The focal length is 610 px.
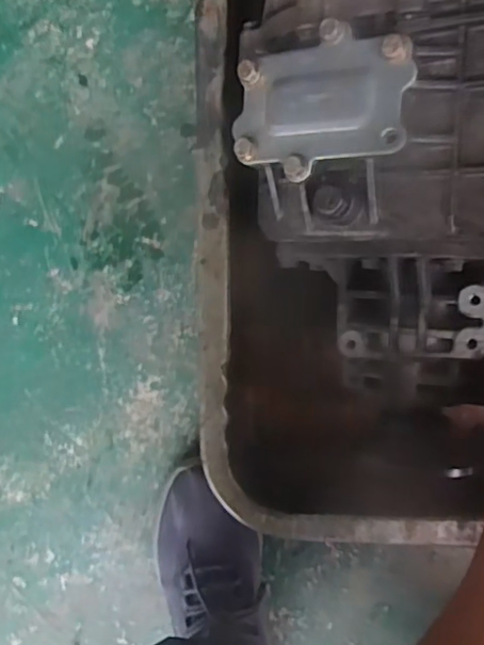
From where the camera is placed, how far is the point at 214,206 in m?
0.481

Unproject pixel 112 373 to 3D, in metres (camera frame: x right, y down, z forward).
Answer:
(-0.129, 0.051, 0.603)

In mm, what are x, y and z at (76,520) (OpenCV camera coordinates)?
(-168, 200, 612)

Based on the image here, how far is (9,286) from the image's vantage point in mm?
608

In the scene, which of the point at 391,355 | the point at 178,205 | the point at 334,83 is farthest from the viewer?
the point at 178,205

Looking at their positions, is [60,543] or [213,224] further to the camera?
[60,543]

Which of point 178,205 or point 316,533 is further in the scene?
point 178,205

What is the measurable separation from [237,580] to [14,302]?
0.340m

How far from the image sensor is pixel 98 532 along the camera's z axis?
24.05 inches

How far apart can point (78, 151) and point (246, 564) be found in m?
0.420

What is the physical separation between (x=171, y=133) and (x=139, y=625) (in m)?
0.487

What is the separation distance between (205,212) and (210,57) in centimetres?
12.1

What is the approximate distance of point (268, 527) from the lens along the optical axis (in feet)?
1.583

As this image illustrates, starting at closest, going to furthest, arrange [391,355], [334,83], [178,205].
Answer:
[334,83] < [391,355] < [178,205]

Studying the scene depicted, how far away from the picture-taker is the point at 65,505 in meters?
0.613

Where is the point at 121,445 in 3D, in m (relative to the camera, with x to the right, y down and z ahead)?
(-0.121, 0.122, 0.605)

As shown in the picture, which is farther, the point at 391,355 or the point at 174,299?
the point at 174,299

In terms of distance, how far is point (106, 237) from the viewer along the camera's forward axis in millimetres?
598

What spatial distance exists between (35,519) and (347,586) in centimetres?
31.8

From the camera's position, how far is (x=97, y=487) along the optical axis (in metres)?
0.609

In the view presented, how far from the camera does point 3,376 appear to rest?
2.002ft

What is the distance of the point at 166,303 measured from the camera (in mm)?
595

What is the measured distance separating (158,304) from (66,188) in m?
0.146
